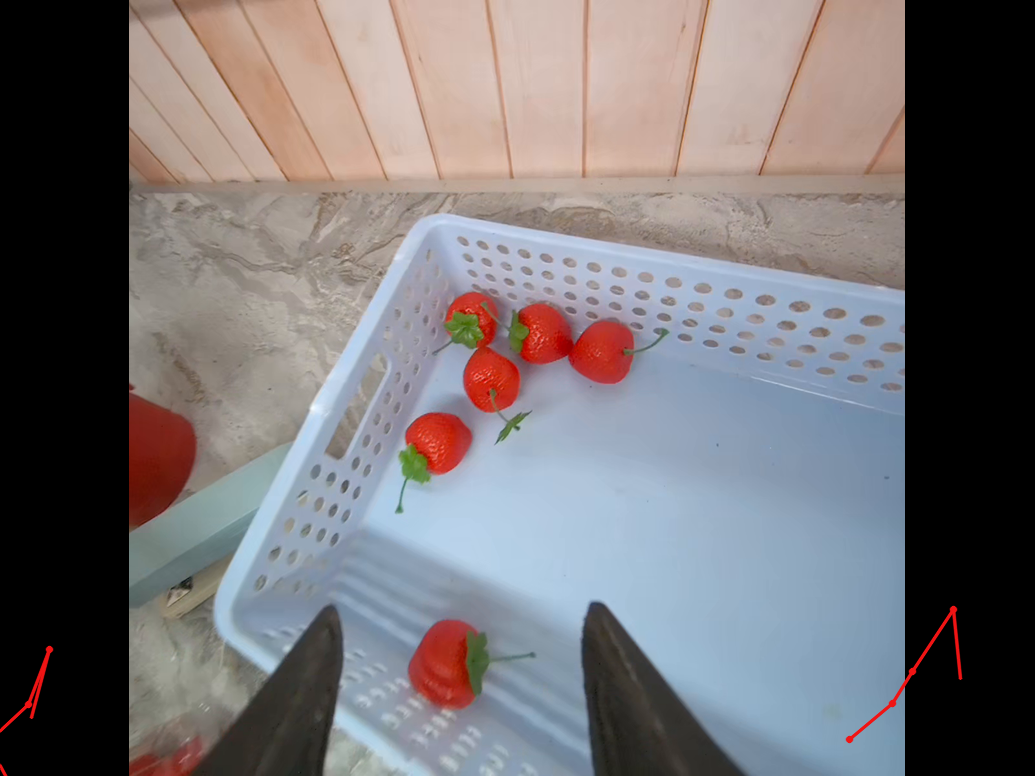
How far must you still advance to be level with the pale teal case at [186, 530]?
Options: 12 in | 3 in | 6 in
6 in
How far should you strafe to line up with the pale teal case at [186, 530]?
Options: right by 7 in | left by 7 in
left by 7 in
